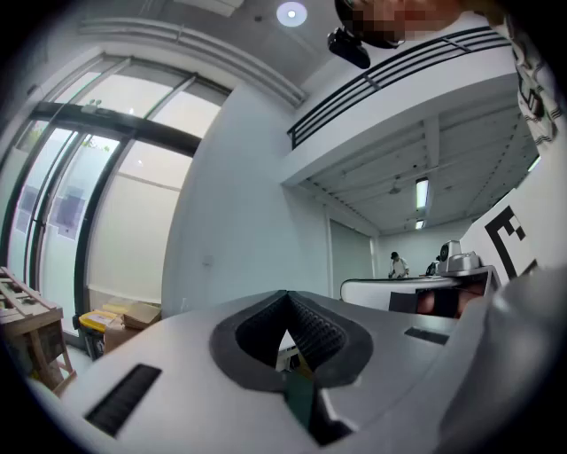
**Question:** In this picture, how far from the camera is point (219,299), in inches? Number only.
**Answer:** 41.8

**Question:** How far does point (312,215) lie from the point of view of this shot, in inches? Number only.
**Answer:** 87.3

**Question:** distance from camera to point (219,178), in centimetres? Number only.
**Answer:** 129.8

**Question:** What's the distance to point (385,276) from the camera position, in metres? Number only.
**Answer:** 4.315

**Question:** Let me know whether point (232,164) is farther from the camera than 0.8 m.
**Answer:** yep

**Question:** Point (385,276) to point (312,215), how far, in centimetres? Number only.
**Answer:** 460.9

